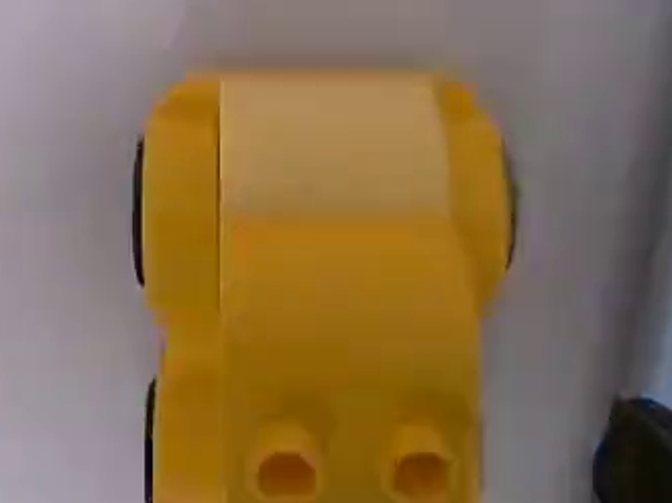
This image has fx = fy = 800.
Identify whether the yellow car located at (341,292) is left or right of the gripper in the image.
right
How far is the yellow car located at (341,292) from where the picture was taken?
roughly 95 mm
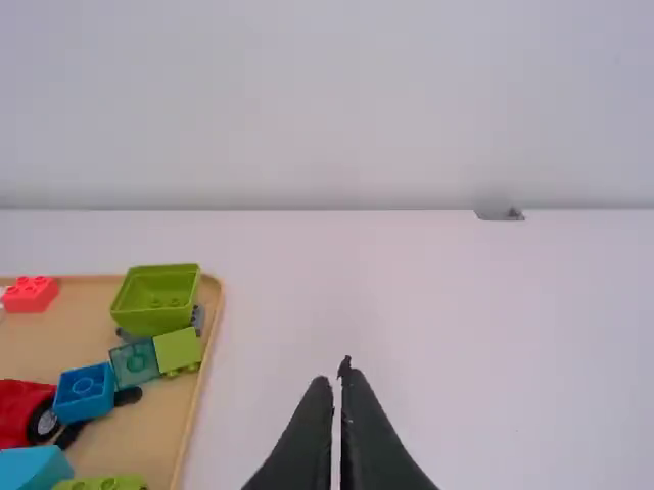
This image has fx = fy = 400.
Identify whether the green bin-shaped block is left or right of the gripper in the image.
left
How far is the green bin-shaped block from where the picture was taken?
roughly 368 mm
